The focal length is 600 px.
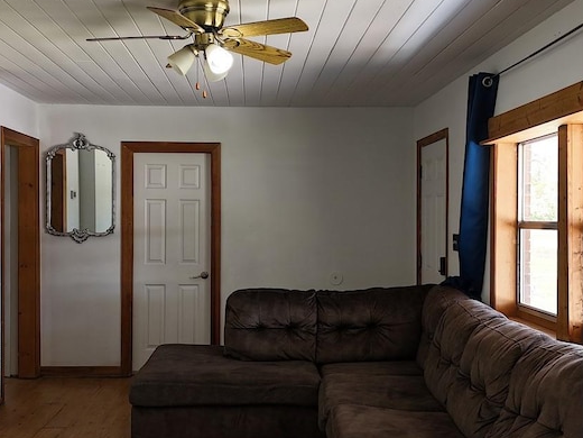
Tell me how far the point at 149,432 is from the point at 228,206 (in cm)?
222

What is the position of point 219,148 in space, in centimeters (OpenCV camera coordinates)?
(-62, -60, 516)

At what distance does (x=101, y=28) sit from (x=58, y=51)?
0.55 metres

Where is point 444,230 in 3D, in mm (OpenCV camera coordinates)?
(1113, 86, 4405)

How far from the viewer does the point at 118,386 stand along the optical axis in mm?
4794

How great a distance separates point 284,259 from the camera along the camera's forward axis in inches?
205

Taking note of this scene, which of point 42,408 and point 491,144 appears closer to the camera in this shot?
point 491,144

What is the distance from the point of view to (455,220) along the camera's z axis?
411 cm

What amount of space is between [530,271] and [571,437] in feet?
5.06

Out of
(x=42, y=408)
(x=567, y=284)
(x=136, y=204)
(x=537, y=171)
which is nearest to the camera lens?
(x=567, y=284)

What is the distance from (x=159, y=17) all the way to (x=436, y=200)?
2.61 meters

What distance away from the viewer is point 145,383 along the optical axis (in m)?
3.43

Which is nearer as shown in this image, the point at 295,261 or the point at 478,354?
the point at 478,354

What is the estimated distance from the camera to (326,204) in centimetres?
525

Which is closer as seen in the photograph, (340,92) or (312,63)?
(312,63)

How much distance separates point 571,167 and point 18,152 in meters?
4.14

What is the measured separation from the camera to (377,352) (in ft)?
12.9

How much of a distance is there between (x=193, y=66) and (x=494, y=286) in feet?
7.30

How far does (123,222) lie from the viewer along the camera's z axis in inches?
200

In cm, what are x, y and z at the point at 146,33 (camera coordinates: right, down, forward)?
(-74, -95, 306)

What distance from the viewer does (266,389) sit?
3.47m

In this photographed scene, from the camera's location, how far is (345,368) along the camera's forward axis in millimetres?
3697

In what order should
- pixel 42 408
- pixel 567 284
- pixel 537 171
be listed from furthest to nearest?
pixel 42 408, pixel 537 171, pixel 567 284
